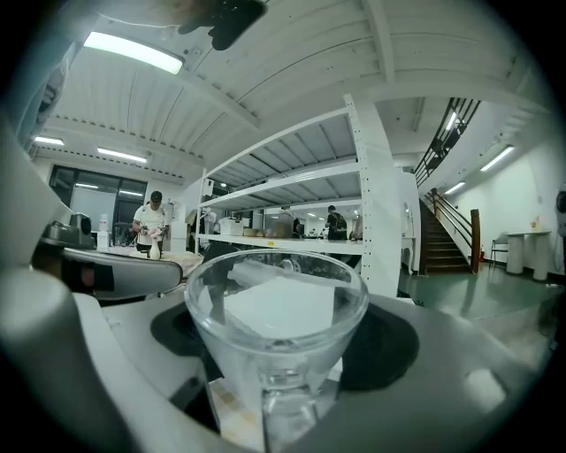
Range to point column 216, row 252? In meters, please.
The camera is 1.009 meters from point column 216, row 252.
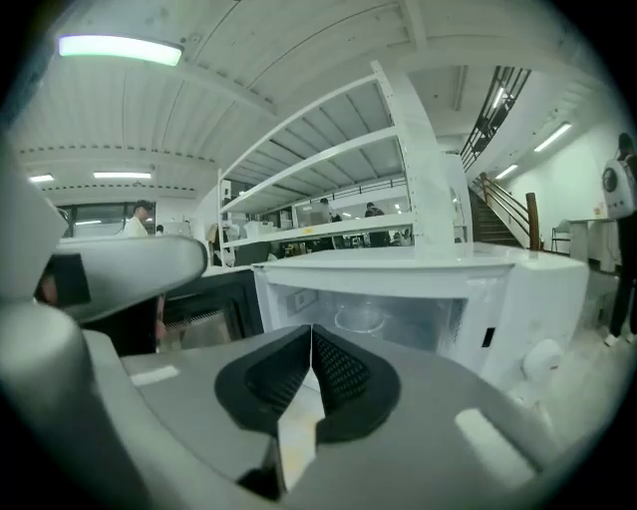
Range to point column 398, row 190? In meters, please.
The camera is 4.987 meters from point column 398, row 190.
